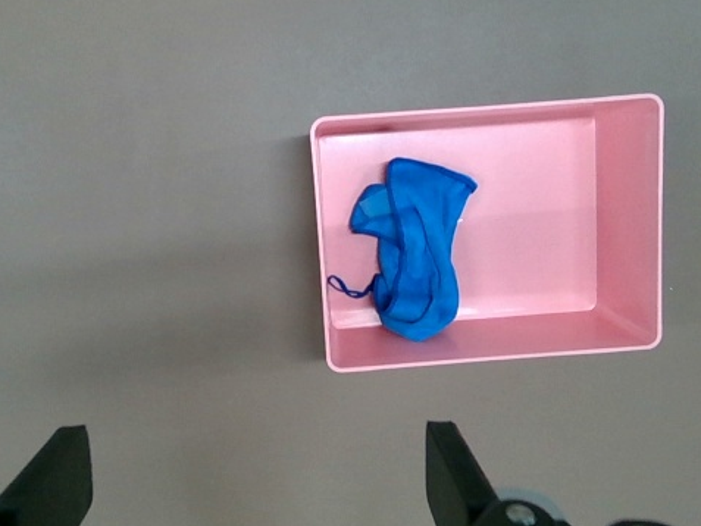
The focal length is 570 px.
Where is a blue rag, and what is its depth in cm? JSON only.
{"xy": [412, 210], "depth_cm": 59.1}
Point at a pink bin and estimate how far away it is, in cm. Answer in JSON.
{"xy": [559, 235], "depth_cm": 62.2}
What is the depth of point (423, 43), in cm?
59.7
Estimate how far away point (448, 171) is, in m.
0.603
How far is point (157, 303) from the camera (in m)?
0.636
